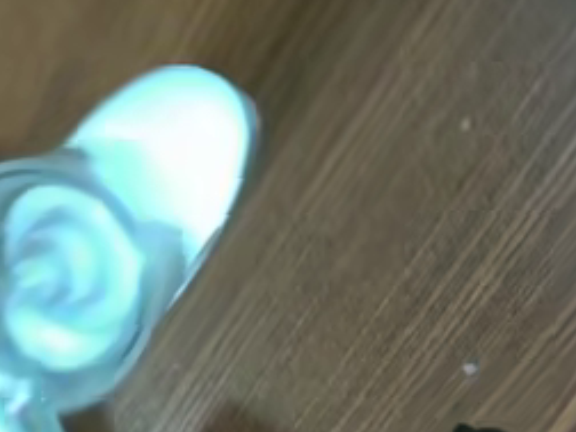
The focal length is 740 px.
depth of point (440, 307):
22.4 centimetres.
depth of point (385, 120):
21.7 centimetres.
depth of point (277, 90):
21.5 centimetres.
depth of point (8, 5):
21.1 centimetres.
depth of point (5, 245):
7.8 centimetres.
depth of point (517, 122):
21.7 centimetres.
